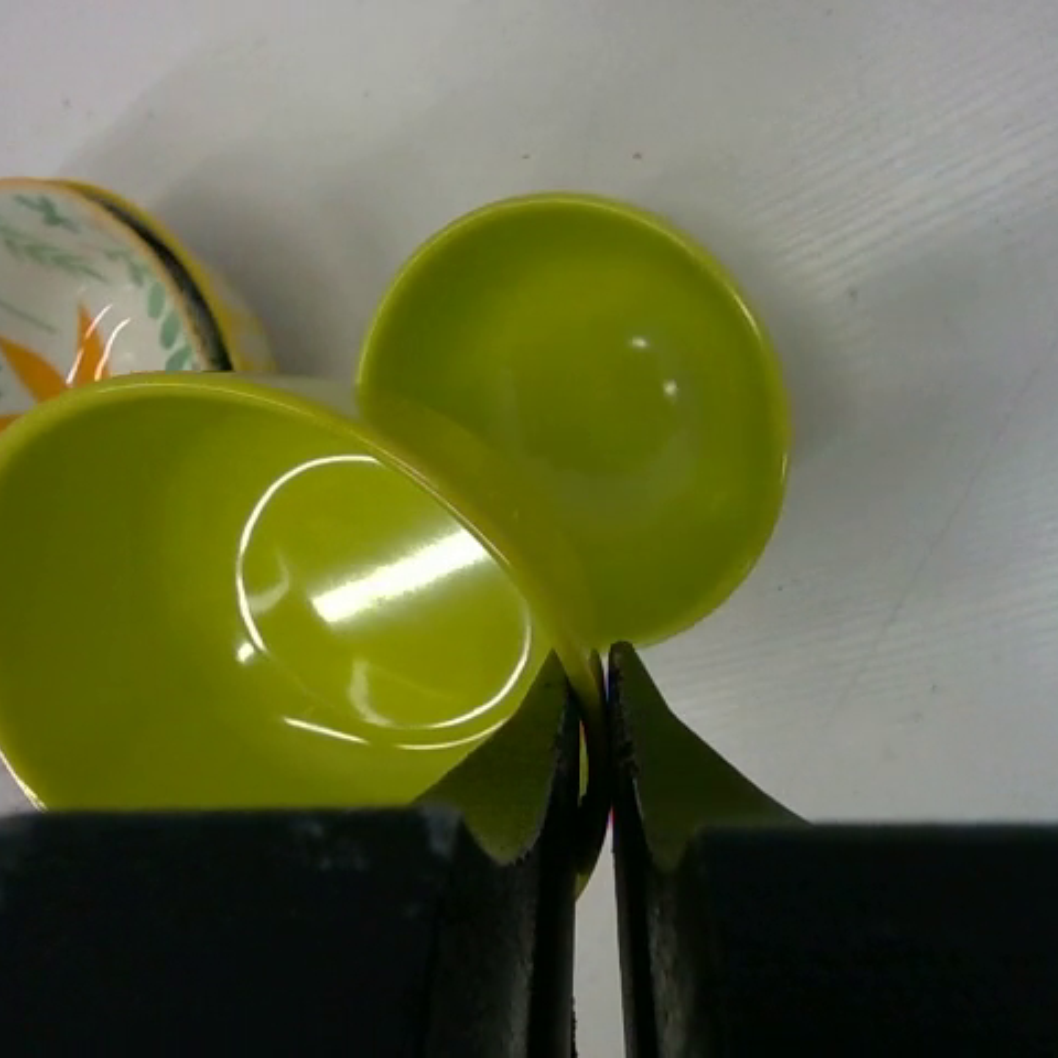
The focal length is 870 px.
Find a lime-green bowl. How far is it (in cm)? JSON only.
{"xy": [560, 325], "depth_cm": 22.9}
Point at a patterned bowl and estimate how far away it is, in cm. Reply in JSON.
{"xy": [31, 296], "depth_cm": 27.0}
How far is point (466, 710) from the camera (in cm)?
18.2
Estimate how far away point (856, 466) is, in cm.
24.2
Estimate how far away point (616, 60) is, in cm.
23.3
